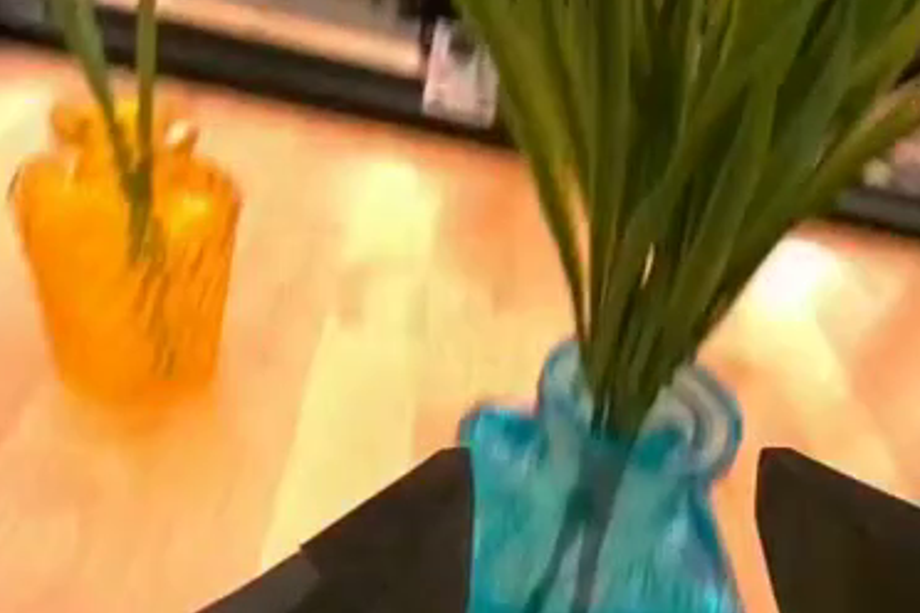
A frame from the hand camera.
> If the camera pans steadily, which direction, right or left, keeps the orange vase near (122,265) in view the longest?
left
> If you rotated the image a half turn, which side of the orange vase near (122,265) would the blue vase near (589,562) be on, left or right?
left
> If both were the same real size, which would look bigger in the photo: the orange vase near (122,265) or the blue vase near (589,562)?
the blue vase
